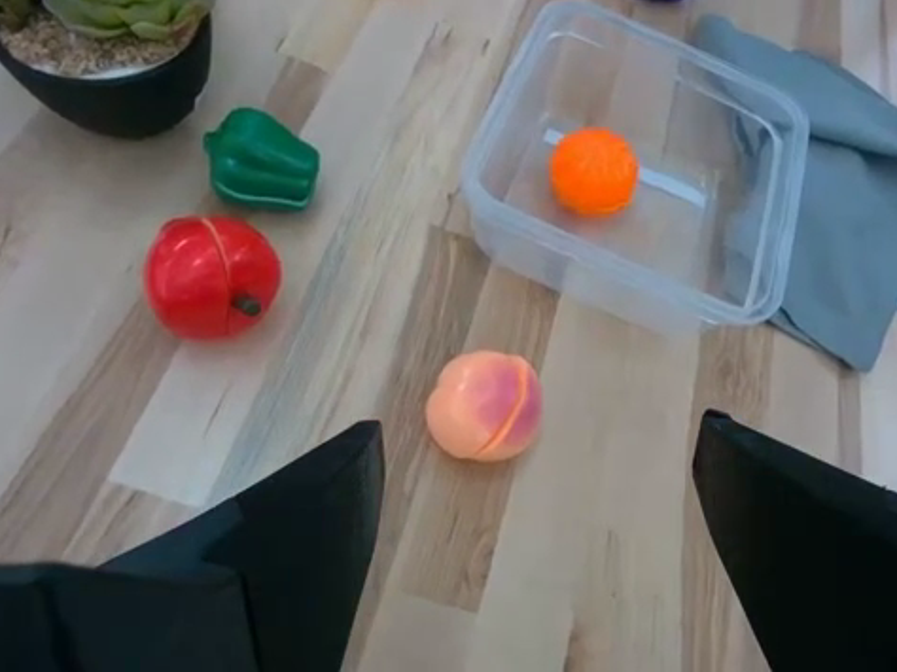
To widen the gap between the red fruit at pixel (214, 262) and the orange toy fruit at pixel (593, 163) by nudging only the orange toy fruit at pixel (593, 163), which side of the orange toy fruit at pixel (593, 163) do you touch, right or left, in the camera's view?
Options: left | right

left

If this image were projected onto a see-through screen, is the red fruit at pixel (214, 262) on the right or left for viewers behind the screen?
Options: right | left

right

